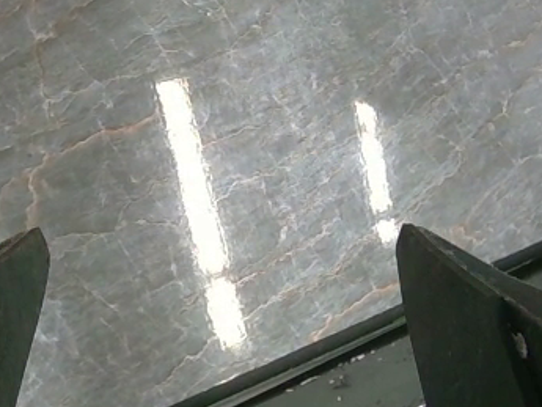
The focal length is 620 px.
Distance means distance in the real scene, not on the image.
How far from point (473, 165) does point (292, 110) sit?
0.165m

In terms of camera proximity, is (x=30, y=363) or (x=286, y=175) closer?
(x=30, y=363)

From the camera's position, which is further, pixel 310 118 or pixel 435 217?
pixel 435 217

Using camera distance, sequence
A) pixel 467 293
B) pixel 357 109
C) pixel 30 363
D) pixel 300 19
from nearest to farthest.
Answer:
pixel 467 293 → pixel 30 363 → pixel 300 19 → pixel 357 109

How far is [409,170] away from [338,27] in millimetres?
118

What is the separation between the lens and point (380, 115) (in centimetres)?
43.5

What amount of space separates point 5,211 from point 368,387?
291 mm

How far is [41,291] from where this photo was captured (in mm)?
146

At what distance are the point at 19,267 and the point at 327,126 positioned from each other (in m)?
0.309

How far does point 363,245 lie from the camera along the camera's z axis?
1.470ft

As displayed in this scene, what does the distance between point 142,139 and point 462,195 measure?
25.6 centimetres

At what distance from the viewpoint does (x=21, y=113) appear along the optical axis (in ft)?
1.072

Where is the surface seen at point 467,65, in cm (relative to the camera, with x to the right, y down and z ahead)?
(14.5, -10.3, 46.2)

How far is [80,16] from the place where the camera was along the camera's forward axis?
1.088 ft

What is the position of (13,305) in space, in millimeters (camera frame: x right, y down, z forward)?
(-53, 21, 125)

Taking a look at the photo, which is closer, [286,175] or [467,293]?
[467,293]

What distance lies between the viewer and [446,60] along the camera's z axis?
45.3 cm

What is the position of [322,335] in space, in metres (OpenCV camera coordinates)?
(0.036, 0.093, 0.446)

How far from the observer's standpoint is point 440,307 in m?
0.124

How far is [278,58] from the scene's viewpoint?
0.391 meters

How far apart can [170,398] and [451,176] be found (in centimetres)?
25.9

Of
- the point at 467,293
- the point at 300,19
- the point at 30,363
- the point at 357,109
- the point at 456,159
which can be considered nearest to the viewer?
the point at 467,293

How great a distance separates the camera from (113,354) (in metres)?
0.377
